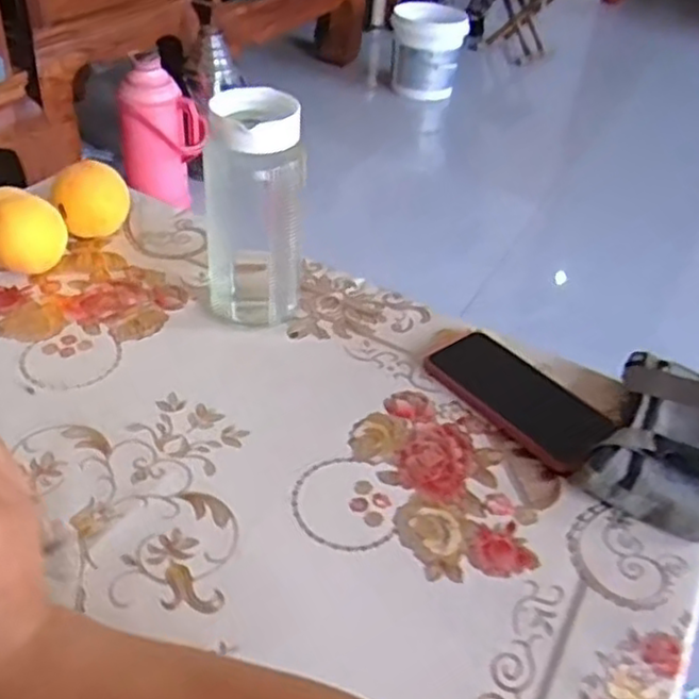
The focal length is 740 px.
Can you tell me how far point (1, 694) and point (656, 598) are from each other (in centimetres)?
40.9

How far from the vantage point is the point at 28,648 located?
0.347 m

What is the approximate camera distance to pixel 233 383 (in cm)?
63.6

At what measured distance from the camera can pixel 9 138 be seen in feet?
5.116

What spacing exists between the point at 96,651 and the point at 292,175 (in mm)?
402

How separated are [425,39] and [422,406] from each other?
2.021 m

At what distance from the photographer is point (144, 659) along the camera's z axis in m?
0.348

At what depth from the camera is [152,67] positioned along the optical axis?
5.503 ft

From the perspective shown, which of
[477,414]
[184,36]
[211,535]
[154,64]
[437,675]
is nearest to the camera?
[437,675]

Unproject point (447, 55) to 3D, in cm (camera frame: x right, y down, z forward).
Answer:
(32.6, -97.9, 243.6)

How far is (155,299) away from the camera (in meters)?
0.722

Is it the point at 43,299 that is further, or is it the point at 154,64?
the point at 154,64

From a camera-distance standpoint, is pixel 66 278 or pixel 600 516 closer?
pixel 600 516

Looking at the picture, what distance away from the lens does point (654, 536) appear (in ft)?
1.812

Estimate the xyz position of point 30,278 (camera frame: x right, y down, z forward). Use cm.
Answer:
(-31.9, -7.1, 73.4)

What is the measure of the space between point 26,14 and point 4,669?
1507 millimetres

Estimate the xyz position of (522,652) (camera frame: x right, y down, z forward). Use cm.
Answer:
(11.1, 19.3, 47.6)

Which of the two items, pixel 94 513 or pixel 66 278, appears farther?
pixel 66 278

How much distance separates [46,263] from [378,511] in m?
0.425

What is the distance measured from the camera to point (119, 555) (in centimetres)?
50.0

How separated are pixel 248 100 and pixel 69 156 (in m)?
1.252

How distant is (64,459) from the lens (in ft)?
1.847

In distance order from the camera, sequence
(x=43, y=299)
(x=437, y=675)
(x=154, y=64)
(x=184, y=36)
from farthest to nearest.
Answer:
(x=184, y=36)
(x=154, y=64)
(x=43, y=299)
(x=437, y=675)
